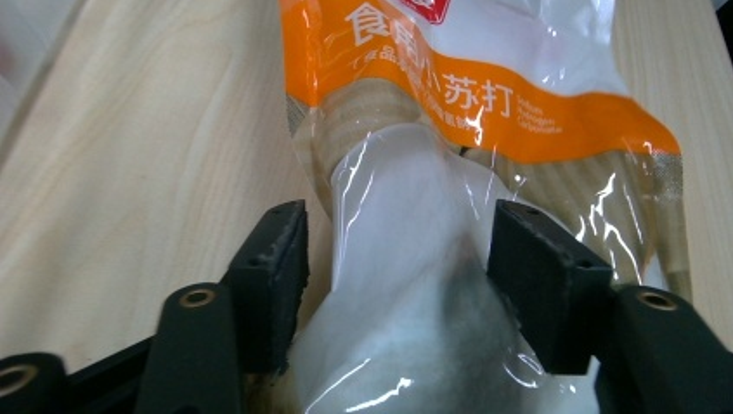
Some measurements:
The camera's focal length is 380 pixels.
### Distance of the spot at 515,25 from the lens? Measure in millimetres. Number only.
147

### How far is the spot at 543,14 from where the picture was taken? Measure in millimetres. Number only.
159

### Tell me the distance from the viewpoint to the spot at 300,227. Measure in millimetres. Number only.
89

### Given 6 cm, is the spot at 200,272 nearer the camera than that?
no

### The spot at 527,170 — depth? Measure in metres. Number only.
0.117

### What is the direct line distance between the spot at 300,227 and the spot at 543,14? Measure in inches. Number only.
5.7

